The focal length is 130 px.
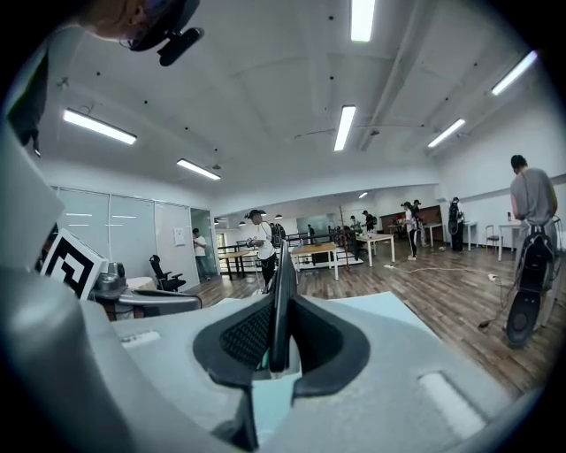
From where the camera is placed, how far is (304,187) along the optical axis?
387.2 cm

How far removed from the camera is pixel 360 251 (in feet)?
15.40

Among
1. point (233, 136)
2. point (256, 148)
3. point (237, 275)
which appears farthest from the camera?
point (237, 275)

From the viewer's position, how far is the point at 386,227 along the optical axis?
514.7 cm

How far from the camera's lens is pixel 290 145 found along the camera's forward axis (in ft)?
11.10

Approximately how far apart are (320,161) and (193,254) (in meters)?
4.71

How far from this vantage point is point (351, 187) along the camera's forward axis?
3.59 metres

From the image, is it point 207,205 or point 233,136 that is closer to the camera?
point 233,136

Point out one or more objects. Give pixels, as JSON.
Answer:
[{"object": "calculator", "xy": [280, 293]}]

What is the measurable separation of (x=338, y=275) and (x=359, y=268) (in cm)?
66.9

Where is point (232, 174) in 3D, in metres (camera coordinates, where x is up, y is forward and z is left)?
(1.827, 4.308, 1.848)

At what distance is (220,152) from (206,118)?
117.7 cm

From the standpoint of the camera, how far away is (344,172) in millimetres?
3631

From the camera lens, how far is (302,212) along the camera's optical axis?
5.76 m

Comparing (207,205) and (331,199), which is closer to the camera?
(207,205)

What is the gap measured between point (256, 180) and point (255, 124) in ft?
6.09

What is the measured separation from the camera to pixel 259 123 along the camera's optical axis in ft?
8.14

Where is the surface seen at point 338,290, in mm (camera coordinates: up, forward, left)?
(-1194, 2265, -997)
